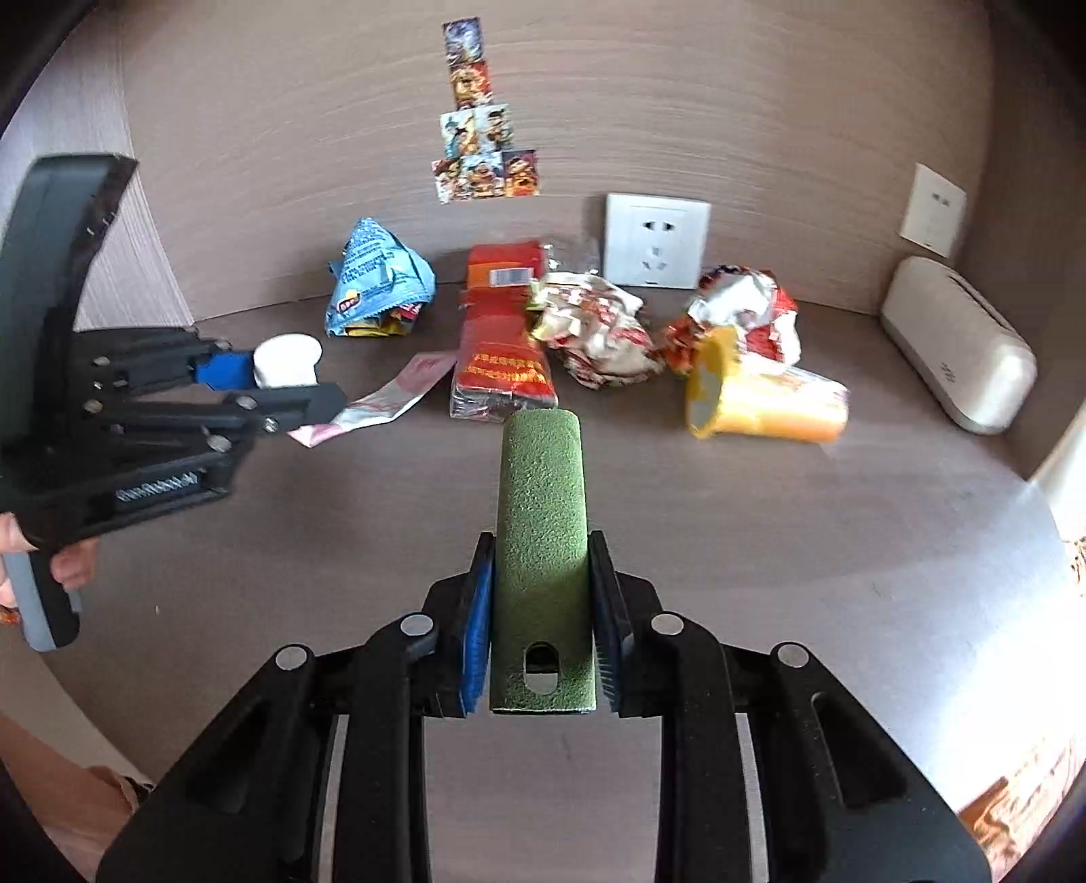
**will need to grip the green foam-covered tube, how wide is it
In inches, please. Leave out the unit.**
1.0

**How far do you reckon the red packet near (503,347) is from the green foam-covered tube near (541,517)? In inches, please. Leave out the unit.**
5.6

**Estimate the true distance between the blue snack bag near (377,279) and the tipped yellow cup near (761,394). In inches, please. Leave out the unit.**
10.3

